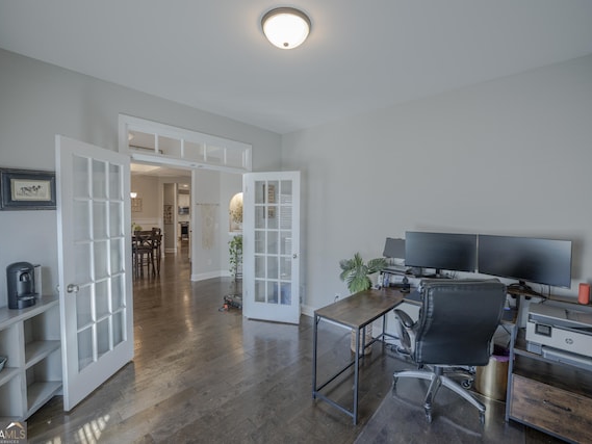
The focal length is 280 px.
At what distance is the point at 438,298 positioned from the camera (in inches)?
77.0

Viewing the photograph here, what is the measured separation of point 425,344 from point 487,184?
168 cm

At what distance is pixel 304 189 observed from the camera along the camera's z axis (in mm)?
4283

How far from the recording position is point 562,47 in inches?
84.6

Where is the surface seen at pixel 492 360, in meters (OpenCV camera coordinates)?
(1.66, 1.17, 2.37)

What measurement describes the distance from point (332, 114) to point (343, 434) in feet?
11.1

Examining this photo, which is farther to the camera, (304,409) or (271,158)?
(271,158)

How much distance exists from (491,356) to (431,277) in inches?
31.7

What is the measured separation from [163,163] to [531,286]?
3.92 metres

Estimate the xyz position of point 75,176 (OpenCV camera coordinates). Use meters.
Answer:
(-1.77, -0.37, 2.21)

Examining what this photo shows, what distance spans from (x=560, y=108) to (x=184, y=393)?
401cm

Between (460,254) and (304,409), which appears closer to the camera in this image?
(304,409)

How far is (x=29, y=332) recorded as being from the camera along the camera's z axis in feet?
7.60

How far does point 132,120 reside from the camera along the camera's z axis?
2.85 metres

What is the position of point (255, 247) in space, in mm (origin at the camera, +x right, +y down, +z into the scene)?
(-600, 380, 4064)

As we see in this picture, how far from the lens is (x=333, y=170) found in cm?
393

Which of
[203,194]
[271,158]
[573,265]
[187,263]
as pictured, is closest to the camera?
[573,265]

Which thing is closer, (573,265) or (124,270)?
(573,265)

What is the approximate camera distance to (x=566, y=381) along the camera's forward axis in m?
2.01

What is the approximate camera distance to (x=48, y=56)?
2.25 metres

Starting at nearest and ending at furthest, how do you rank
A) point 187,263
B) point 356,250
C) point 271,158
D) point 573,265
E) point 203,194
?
point 573,265
point 356,250
point 271,158
point 203,194
point 187,263

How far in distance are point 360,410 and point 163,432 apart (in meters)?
1.48

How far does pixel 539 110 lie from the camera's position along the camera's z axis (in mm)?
2450
